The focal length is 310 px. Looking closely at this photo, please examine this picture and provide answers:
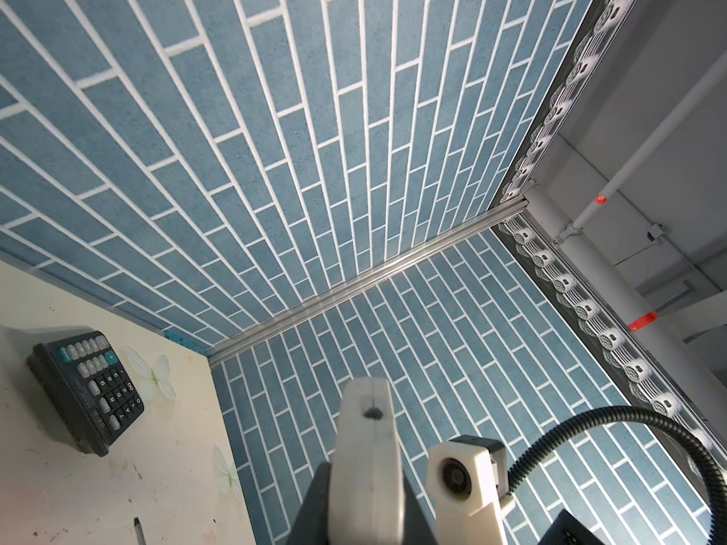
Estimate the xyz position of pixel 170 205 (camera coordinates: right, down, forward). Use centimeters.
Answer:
(-26.1, -8.3, 41.4)

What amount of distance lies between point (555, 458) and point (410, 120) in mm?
698

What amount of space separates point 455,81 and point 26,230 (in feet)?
1.92

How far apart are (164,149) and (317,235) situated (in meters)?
0.29

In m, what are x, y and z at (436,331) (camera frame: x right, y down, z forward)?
(0.184, 0.145, 0.770)

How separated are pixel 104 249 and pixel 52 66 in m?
0.22

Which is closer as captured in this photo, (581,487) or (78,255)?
(78,255)

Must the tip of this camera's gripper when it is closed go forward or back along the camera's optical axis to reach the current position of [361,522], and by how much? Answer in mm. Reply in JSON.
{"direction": "back", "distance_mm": 28}

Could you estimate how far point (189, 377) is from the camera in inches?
23.40

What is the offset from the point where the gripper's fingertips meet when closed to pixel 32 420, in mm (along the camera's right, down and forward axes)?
(-316, 74, 187)

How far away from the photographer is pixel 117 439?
0.36m

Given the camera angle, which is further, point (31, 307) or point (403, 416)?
point (403, 416)

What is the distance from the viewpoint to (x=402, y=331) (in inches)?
30.55

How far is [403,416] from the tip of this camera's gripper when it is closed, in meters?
0.66

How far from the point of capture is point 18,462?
0.818 feet

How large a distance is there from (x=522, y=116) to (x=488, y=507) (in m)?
0.65

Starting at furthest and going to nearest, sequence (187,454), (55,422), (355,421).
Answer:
(187,454)
(55,422)
(355,421)

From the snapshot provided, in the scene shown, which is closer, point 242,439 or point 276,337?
point 242,439

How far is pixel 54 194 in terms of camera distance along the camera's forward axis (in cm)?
34.0

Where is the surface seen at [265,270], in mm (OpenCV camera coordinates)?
(-200, 0, 618)

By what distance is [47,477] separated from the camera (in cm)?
26.4

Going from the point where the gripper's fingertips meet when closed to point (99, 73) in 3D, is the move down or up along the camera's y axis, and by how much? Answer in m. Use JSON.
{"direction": "up", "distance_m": 0.226}

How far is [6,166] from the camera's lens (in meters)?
0.30

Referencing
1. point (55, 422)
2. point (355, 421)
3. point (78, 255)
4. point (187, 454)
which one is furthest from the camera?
point (187, 454)

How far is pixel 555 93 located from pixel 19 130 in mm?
774

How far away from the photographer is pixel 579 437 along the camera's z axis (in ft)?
2.14

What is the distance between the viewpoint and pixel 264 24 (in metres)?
0.32
